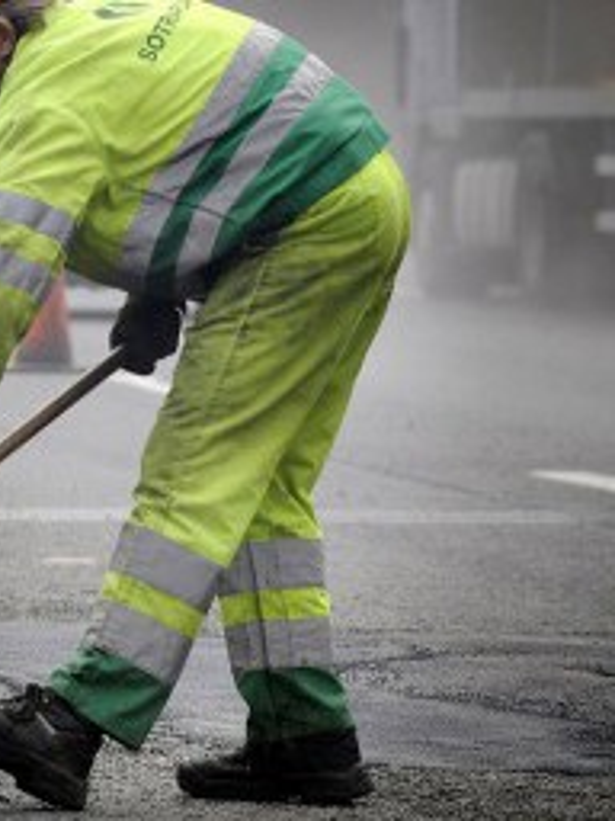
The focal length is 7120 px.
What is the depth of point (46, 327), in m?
28.879
